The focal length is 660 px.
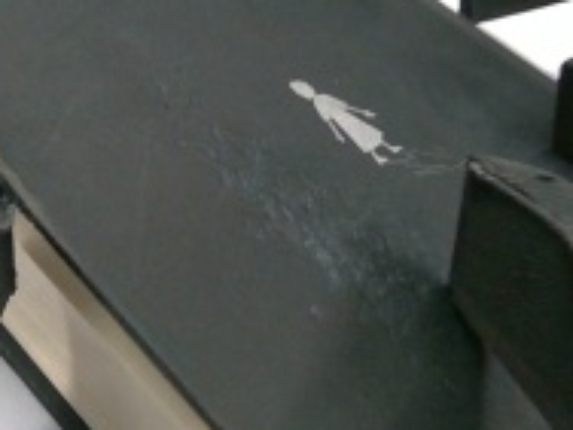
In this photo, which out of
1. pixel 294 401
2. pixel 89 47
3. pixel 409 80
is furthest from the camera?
pixel 409 80

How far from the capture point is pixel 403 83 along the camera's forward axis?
0.148 metres

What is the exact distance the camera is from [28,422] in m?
0.119

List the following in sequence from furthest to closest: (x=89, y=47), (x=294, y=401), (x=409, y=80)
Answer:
1. (x=409, y=80)
2. (x=89, y=47)
3. (x=294, y=401)

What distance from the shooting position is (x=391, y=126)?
0.430 feet

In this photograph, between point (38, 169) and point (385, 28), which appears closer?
point (38, 169)

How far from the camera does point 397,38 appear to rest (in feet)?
0.542

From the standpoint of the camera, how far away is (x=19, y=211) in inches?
3.40

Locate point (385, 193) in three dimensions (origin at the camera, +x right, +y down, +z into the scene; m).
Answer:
(0.015, -0.004, 0.112)

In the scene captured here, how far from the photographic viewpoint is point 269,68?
0.428 ft

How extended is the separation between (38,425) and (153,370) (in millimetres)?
49

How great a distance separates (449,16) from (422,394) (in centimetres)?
12.2

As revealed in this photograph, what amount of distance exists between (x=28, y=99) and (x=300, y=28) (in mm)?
73

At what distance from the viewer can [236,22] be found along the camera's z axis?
141 millimetres

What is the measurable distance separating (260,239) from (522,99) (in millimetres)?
97

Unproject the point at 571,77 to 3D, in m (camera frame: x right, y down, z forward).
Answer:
(0.058, -0.029, 0.146)

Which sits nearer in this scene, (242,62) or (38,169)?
(38,169)

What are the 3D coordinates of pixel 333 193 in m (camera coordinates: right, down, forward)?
(0.007, -0.003, 0.106)

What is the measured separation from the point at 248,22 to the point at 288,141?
0.143 ft

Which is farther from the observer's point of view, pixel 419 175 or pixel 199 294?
pixel 419 175

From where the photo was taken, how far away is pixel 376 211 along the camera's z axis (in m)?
0.107

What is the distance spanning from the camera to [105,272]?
81mm

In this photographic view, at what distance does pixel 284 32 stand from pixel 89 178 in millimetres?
72
